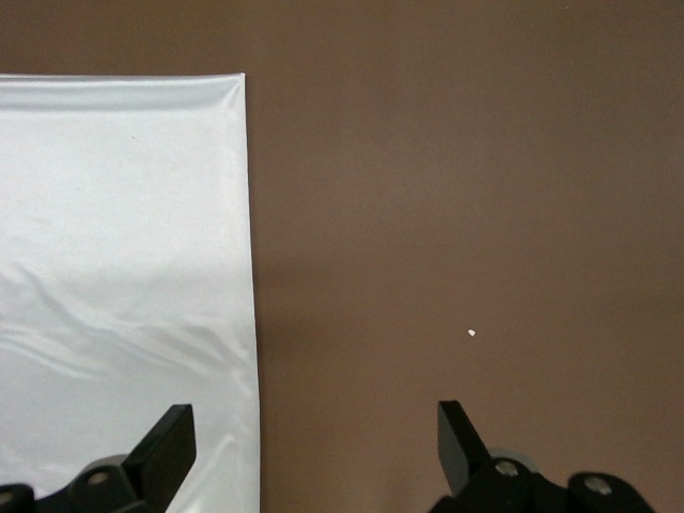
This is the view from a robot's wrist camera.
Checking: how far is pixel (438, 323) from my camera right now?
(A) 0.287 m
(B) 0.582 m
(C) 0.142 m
B
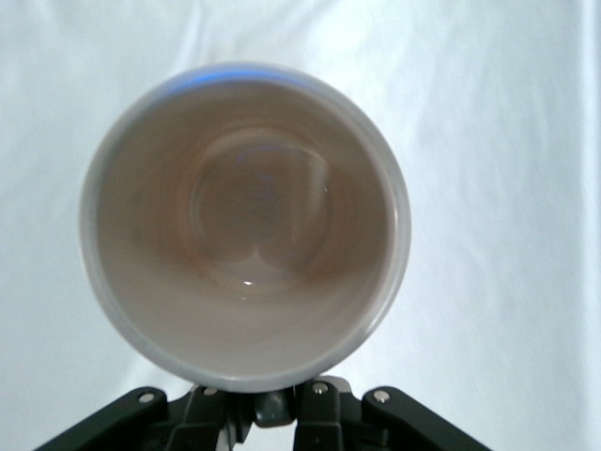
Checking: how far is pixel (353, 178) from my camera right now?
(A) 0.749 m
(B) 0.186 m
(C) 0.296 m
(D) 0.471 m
B
